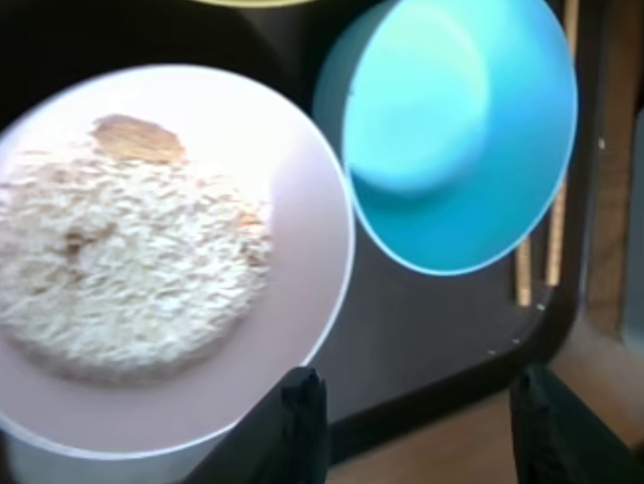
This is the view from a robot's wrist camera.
(1) Which should be considered farther from the gripper's fingertips, the pale blue dish @ column 444, row 90 or the white bowl @ column 238, row 123?
Solution: pale blue dish
(2) If the black tray @ column 8, row 18 moves to the left, does it get farther from the gripper?
Solution: Yep.
(3) The pale blue dish @ column 444, row 90 is the target. Does the black tray @ column 8, row 18 need to go farther from the camera or closer to it to reach it? Answer with one word.
Solution: farther
(4) Down or up: in the picture, where is the white bowl @ column 238, row 123 compared with the black tray @ column 8, row 18?
Solution: down
